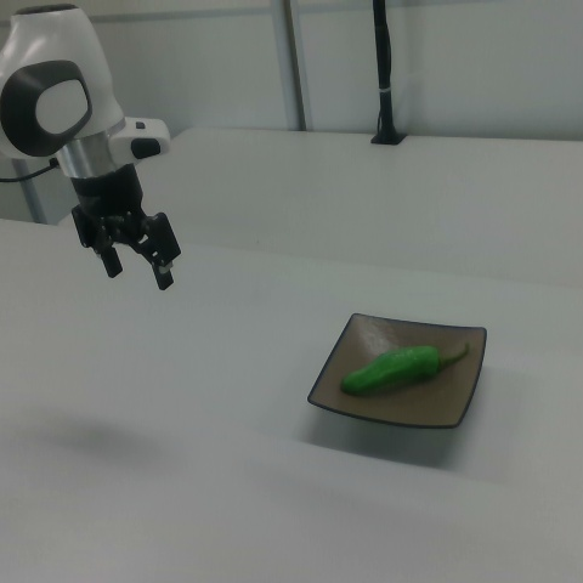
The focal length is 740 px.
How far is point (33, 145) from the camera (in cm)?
72.9
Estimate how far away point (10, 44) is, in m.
0.740
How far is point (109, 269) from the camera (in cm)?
97.8
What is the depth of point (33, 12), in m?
0.750
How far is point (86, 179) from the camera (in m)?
0.873
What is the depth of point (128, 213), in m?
0.884
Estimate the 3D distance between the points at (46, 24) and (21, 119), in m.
0.111
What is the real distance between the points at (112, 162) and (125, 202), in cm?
5.5
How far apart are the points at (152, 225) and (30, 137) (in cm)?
18.9
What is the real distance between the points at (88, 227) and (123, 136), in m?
0.172
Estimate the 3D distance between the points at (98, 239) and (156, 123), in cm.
17.2
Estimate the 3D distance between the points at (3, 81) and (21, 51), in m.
0.045
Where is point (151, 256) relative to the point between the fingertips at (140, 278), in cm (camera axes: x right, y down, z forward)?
2.6, -2.6, -6.2
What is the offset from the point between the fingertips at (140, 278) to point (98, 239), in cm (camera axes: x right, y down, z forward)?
-4.6, -4.9, -3.1
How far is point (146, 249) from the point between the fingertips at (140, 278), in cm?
7.5
